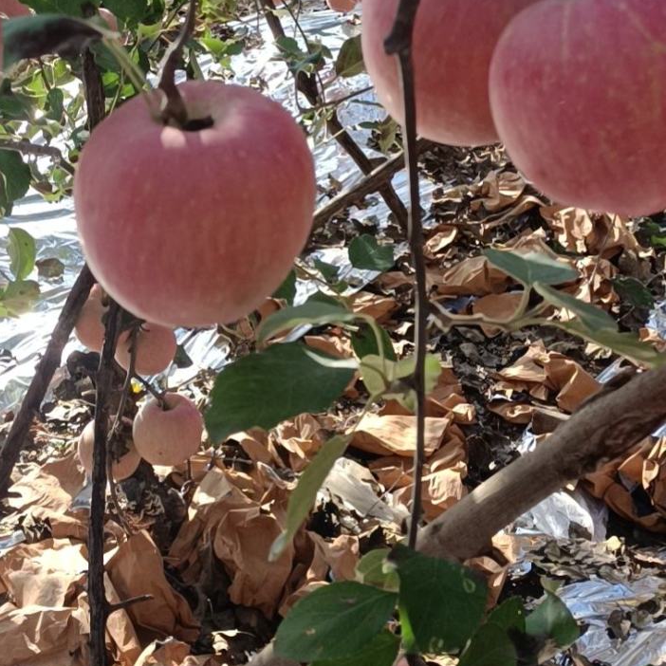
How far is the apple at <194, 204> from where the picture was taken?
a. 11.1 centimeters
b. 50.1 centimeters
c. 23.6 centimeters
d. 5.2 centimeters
b.
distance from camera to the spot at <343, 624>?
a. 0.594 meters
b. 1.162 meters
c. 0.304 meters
a.
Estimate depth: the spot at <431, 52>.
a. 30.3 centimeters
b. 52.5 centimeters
b.
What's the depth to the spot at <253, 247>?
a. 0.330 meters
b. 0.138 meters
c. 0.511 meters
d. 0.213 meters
c.
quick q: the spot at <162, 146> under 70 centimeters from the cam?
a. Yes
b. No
a.
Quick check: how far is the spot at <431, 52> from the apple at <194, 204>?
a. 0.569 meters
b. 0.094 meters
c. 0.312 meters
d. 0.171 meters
b.
